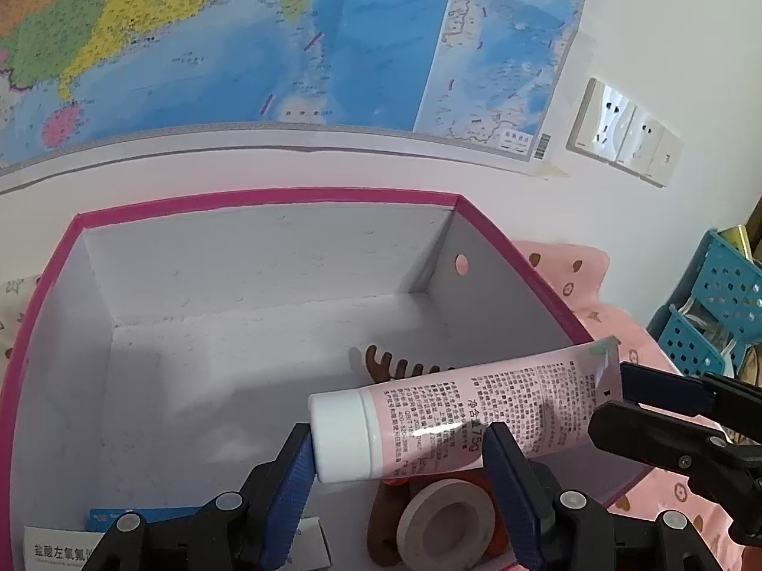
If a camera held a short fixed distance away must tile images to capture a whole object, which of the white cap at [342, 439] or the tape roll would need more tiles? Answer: The tape roll
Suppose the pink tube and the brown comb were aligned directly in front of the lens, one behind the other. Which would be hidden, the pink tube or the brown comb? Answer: The brown comb
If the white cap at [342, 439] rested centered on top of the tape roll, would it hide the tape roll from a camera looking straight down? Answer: No
